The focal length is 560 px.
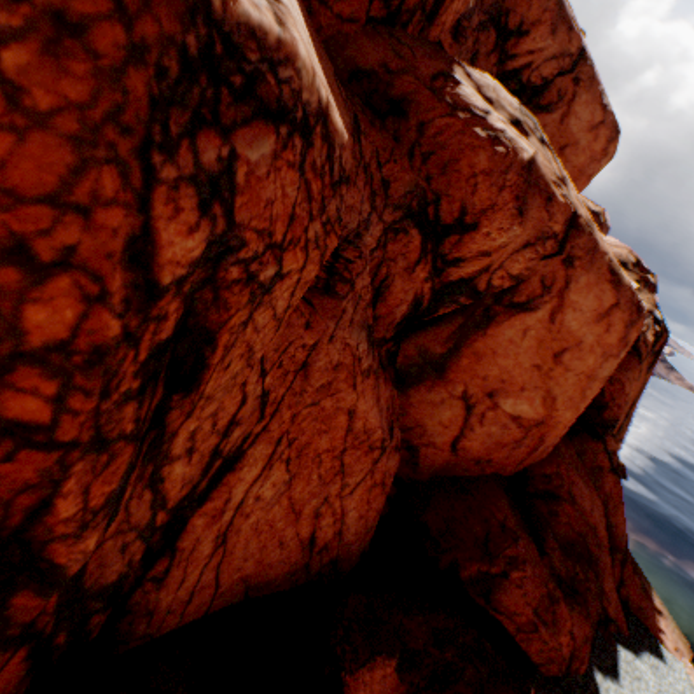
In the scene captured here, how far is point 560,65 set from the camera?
28665 mm

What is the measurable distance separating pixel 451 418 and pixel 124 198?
1764 cm

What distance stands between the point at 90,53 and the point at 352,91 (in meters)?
10.6

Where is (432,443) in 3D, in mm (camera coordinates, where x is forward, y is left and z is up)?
(21405, -2919, -3347)

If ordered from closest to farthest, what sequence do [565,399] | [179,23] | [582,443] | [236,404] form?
[179,23] → [236,404] → [565,399] → [582,443]

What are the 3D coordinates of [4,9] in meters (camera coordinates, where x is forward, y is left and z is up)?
(3.66, 2.59, 2.55)

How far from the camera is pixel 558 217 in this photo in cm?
1819

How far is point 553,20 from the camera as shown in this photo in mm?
27193

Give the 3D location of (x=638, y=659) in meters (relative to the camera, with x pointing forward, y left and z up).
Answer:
(25.69, -11.25, -12.17)

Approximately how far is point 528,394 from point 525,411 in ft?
2.38

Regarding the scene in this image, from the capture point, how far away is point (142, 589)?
1087 cm

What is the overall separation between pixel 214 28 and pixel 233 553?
10.8 m

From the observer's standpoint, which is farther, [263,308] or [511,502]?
[511,502]

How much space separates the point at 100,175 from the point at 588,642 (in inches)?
910

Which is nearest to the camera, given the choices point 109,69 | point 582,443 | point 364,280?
point 109,69

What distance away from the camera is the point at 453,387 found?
20.4 m

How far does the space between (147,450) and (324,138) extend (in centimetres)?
505

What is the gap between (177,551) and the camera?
11.0 meters

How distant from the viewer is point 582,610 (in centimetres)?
2180

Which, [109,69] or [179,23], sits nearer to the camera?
[109,69]

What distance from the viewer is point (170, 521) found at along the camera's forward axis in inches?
416

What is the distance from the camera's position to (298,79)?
21.3 feet

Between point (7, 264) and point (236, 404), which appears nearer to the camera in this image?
point (7, 264)
